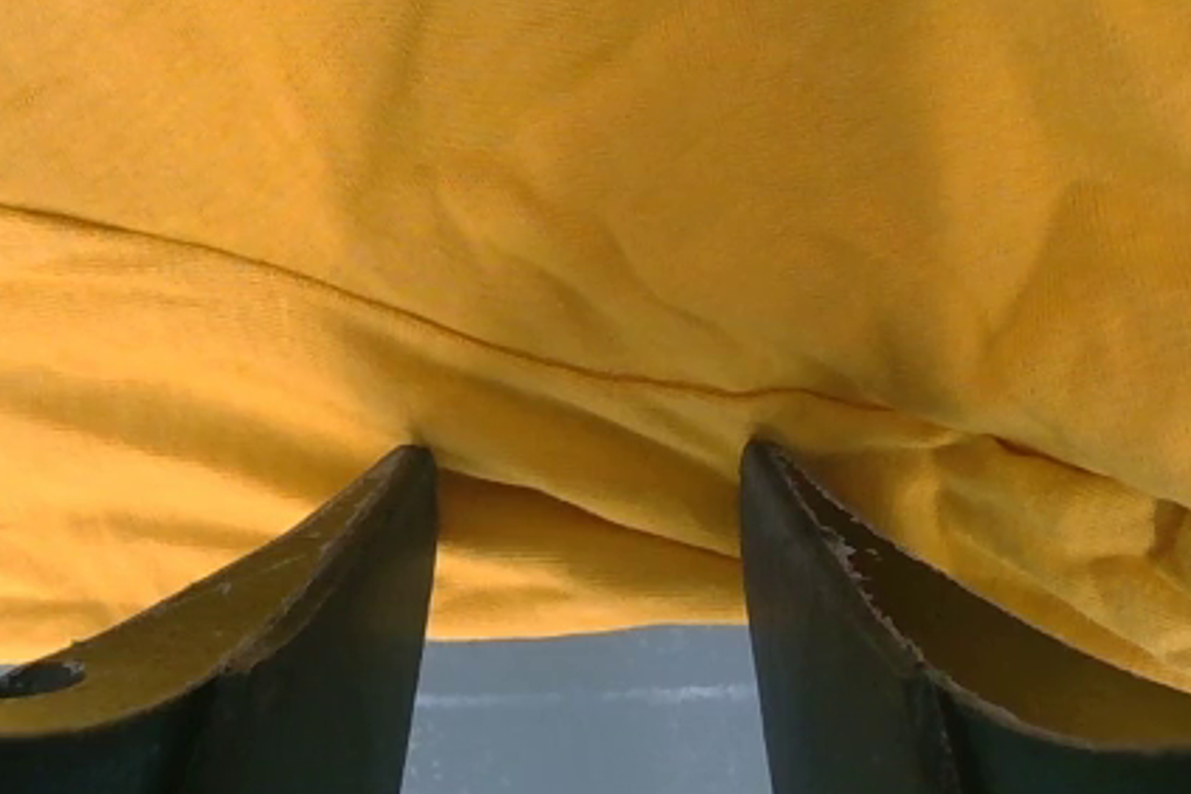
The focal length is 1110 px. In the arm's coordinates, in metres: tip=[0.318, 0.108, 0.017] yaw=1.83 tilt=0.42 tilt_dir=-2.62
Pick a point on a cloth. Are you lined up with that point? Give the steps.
Cloth: pixel (578, 63)
Where the gripper would land: (586, 468)
Error right in the image ≈ -0.001 m
Error up in the image ≈ 0.056 m
Image right, in the arm's axes = (cos(yaw), sin(yaw)) = (cos(1.83), sin(1.83)) = (-0.256, 0.967)
Image up, in the arm's axes = (-sin(yaw), cos(yaw)) = (-0.967, -0.256)
Move = error right × image right + error up × image up = -0.001 × (-0.256, 0.967) + 0.056 × (-0.967, -0.256) = (-0.054, -0.015) m
Goal = tip + move = (0.318, 0.108) + (-0.054, -0.015) = (0.264, 0.093) m
Length of the move = √((-0.054)² + (-0.015)²) = 0.056 m
Lined up (within 0.02 m)? 0.056 ≥ 0.02, so no
